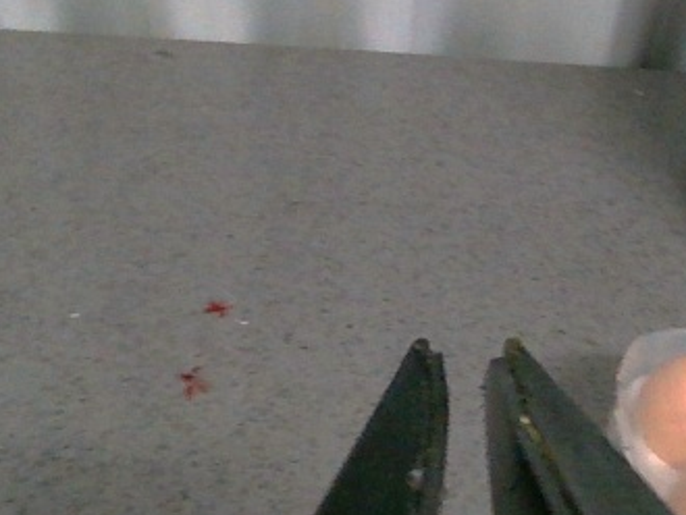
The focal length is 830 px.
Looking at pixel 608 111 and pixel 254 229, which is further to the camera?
pixel 608 111

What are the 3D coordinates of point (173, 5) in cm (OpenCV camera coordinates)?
(-13.1, -19.6, 63.7)

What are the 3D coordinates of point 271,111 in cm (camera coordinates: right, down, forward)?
(-4.9, -10.1, 56.8)

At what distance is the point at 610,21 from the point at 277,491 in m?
0.448

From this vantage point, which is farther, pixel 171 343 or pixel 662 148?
pixel 662 148

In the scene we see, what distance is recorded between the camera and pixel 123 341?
0.394 meters

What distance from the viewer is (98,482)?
0.336m

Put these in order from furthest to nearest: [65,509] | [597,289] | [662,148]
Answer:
[662,148] → [597,289] → [65,509]

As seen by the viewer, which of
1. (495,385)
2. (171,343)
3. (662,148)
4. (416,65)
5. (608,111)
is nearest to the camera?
(495,385)

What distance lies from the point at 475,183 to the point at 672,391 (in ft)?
0.724

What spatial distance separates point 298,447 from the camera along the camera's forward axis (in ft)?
1.145

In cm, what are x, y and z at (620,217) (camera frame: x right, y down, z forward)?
(16.1, -2.4, 47.4)

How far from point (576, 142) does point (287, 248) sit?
0.717ft

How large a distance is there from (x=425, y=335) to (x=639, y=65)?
355mm

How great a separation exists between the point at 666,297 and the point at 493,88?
0.237 m

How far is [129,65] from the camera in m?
0.618

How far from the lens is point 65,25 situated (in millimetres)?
663

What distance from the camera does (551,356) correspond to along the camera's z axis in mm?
389

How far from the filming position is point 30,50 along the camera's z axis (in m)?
0.633

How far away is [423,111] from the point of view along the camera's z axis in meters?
0.572

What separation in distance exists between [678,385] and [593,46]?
0.389 meters

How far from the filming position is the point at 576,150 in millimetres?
532
